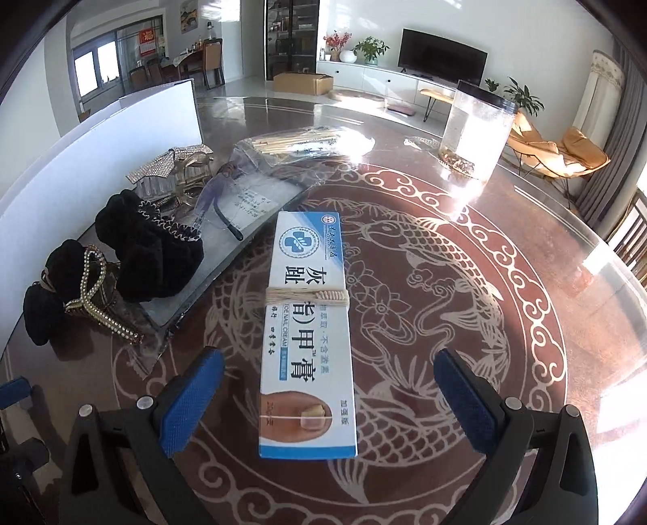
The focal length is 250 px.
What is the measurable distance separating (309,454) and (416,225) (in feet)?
0.595

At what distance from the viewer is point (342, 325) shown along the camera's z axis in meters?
0.116

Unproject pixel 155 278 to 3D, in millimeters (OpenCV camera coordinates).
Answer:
(-92, 0, 110)

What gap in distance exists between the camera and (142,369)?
0.113m

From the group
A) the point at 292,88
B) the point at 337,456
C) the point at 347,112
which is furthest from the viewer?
the point at 292,88

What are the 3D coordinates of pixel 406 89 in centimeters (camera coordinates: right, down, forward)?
(79.2, -192.4, 190.5)

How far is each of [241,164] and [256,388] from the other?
0.182 metres

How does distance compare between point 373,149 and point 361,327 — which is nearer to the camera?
point 361,327

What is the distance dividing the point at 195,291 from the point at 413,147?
0.318m

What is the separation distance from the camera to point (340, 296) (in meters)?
0.124

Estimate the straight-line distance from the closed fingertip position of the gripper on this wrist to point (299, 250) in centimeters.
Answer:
5.5

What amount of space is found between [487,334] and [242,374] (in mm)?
155

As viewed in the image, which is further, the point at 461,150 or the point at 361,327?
the point at 461,150

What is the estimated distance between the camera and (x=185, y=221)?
0.171 meters

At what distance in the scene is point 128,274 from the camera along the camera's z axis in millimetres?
103

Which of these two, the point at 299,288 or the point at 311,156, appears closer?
the point at 299,288

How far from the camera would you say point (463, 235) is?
0.196 metres

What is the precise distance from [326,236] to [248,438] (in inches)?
4.77

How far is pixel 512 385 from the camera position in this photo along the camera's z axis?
4.67 inches

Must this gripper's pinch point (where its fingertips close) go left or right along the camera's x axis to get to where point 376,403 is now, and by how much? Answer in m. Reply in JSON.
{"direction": "right", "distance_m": 0.024}

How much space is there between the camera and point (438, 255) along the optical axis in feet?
0.587

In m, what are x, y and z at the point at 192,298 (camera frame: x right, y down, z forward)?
(-0.082, 0.012, 0.134)

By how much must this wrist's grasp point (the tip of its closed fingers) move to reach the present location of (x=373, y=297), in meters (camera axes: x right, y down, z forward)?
(0.027, -0.024, 0.025)

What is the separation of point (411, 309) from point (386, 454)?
0.088 metres

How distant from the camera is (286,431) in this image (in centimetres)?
8.6

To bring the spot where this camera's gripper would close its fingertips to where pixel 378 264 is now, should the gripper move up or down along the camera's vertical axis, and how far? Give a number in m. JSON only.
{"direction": "up", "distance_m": 0.046}

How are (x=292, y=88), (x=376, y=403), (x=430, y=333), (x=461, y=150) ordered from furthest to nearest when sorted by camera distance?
(x=292, y=88), (x=461, y=150), (x=430, y=333), (x=376, y=403)
